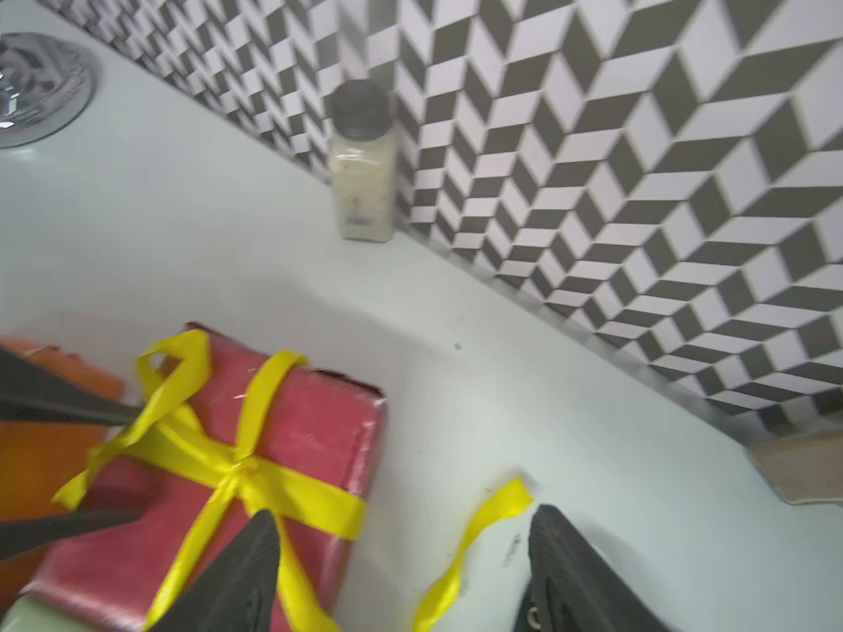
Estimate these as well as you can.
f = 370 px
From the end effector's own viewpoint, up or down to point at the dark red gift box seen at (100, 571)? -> down
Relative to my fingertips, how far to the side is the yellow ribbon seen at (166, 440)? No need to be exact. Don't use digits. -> left twelve centimetres
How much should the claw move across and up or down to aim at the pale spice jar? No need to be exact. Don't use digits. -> left one centimetre, up six centimetres
